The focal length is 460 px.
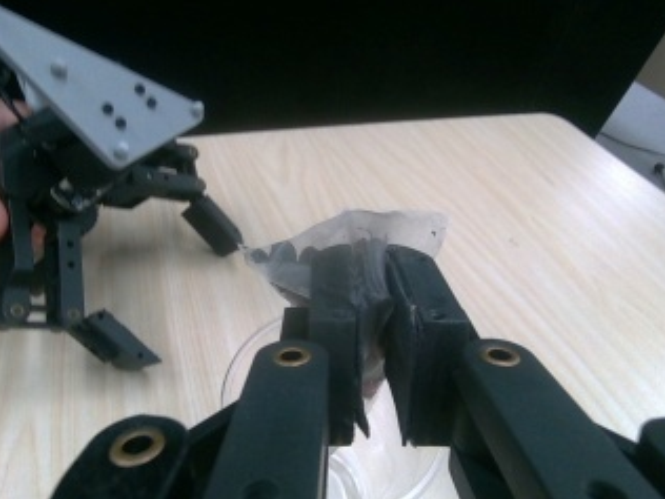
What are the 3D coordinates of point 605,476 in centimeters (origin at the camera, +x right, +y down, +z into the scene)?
(2.8, 2.4, 4.8)

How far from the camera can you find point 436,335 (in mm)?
74

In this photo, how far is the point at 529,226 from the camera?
0.367m

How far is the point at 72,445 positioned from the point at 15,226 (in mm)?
104

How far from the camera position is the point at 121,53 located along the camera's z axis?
700 millimetres

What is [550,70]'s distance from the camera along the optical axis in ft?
3.385

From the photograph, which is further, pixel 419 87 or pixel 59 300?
pixel 419 87

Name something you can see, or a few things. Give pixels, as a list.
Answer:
- wrapper [358, 226]
- clear round cup [243, 363]

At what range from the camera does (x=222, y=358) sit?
254 millimetres

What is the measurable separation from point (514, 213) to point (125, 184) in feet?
0.958

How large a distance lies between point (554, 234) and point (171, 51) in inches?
25.12

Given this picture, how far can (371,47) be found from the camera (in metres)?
0.838

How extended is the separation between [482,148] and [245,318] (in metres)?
0.297

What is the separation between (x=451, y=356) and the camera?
7.5 cm

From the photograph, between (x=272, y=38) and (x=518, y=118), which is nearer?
(x=518, y=118)

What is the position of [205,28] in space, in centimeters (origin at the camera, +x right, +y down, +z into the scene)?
(-20.1, -34.9, 71.5)

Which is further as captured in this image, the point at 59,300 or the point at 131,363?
the point at 131,363

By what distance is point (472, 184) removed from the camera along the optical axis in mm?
400
